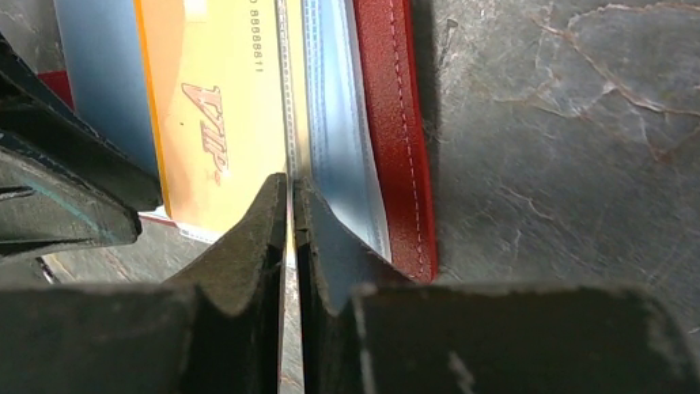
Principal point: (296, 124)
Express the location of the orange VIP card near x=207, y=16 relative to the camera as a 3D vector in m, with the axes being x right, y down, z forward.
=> (-0.026, -0.031, 0.153)
